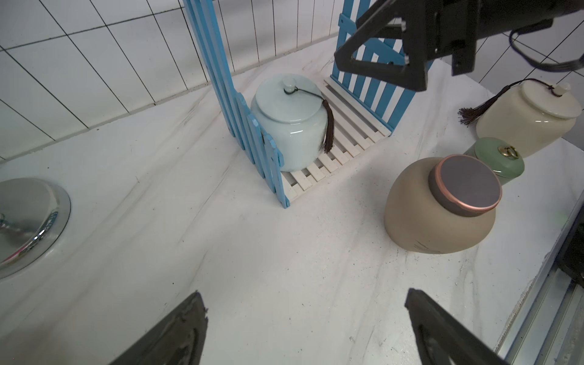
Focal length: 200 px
To be in line with the green canister, the fingertips should slide 31.5 cm right.
The approach depth from the fingertips to the green canister is about 26.6 cm.
